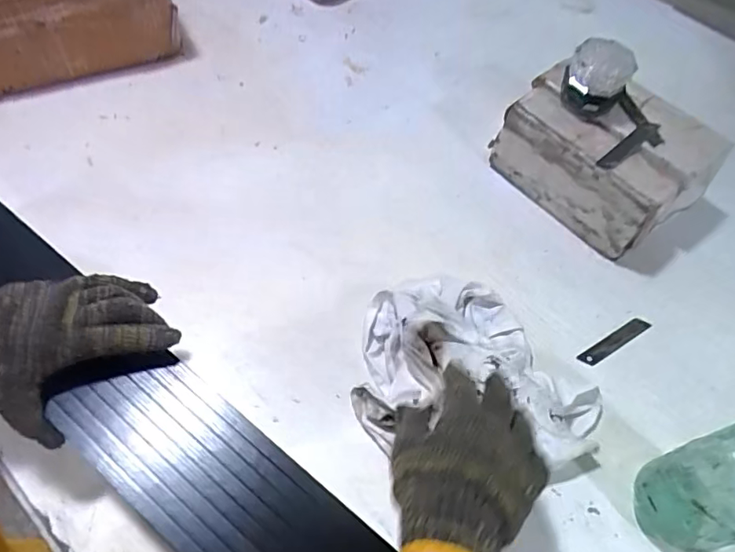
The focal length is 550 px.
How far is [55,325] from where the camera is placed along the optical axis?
1.336 feet

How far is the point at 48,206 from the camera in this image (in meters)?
0.65

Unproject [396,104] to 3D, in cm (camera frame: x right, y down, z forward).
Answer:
(3.9, -23.6, 76.9)

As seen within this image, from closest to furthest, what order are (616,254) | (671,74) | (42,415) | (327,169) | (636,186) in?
(42,415) → (636,186) → (616,254) → (327,169) → (671,74)

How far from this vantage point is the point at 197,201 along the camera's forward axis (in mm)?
684

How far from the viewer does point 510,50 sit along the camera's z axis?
98.5 cm

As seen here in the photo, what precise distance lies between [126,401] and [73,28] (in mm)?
526

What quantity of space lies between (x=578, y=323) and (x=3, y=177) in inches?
27.03

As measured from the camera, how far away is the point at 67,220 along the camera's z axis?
0.64m

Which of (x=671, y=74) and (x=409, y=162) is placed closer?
(x=409, y=162)

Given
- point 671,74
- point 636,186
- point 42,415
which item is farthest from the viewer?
point 671,74

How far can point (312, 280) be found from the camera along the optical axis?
63.1 cm

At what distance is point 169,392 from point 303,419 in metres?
0.14

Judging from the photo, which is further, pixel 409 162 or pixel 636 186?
pixel 409 162

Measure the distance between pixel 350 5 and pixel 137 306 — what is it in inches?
25.16

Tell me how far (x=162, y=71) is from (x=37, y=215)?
278mm

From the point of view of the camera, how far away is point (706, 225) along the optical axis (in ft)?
2.29

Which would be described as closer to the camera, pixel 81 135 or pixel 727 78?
pixel 81 135

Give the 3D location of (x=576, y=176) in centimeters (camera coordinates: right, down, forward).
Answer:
(23.4, -11.1, 62.5)

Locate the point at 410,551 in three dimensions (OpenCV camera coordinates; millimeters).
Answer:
(24, 154, 304)

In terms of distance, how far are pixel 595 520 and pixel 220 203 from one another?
533 millimetres

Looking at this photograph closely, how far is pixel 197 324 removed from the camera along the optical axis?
0.58 metres

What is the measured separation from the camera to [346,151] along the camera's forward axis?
29.10 inches
